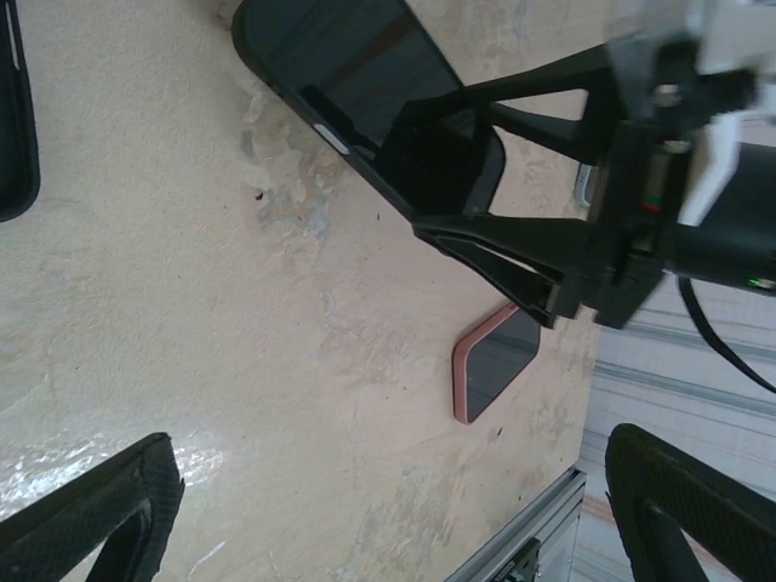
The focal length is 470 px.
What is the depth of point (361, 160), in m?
0.195
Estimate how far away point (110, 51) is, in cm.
15.7
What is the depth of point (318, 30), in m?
0.176
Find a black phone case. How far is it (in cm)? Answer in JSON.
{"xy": [20, 172], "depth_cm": 14.1}
